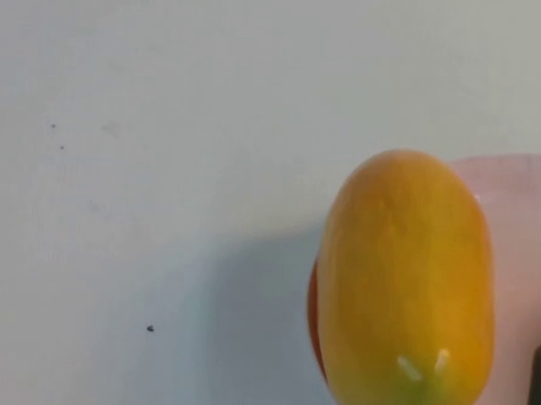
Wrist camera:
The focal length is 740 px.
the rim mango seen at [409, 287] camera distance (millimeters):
194
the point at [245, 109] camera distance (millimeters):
397
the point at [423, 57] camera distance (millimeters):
435
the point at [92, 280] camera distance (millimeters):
302
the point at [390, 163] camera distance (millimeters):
230
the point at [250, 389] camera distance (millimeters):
257
